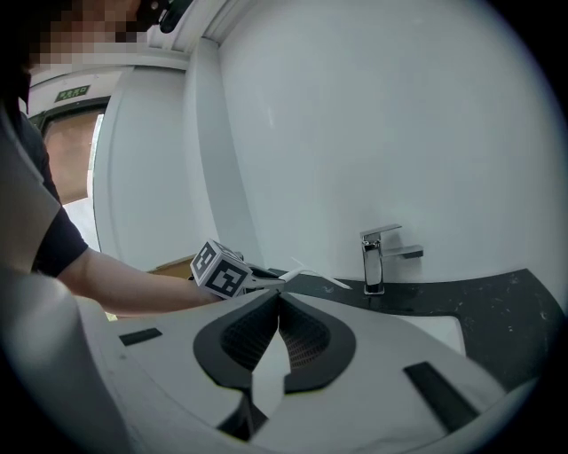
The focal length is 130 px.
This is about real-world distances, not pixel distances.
- d(pixel <219, 235>, pixel <162, 259>): 46 centimetres.
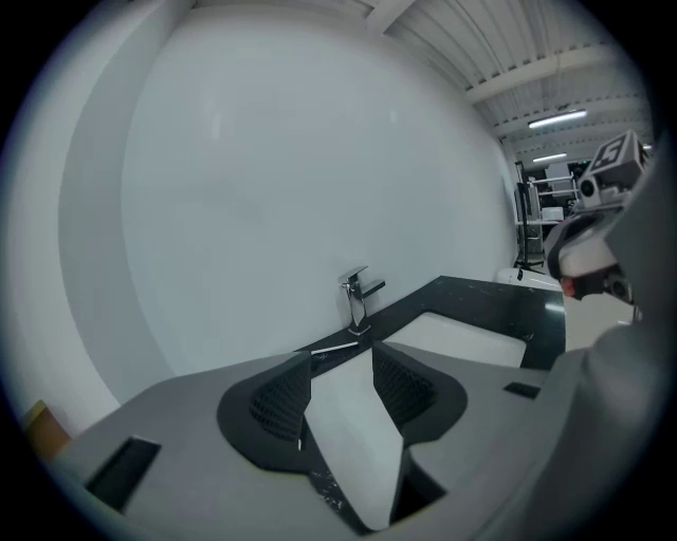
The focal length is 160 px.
- d(pixel <353, 305>, pixel <321, 161>): 42 centimetres.
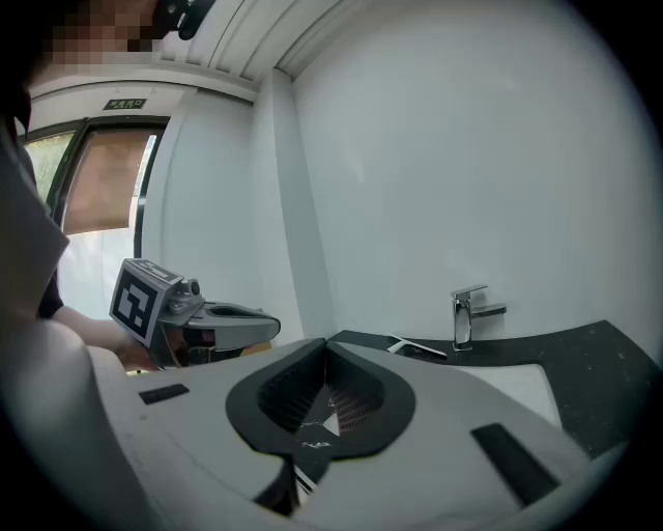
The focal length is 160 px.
- d(pixel <298, 152>, pixel <208, 230>): 64 centimetres.
